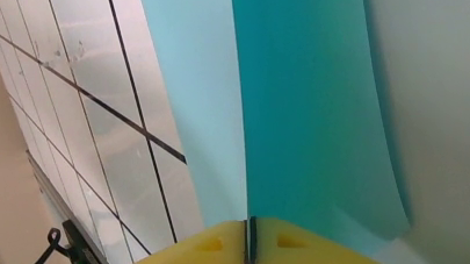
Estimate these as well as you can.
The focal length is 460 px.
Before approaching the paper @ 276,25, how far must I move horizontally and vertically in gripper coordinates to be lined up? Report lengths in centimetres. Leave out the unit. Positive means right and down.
0.5, -4.2

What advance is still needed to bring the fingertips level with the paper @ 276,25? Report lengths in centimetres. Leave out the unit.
1.4

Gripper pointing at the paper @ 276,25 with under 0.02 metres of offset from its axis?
Nope

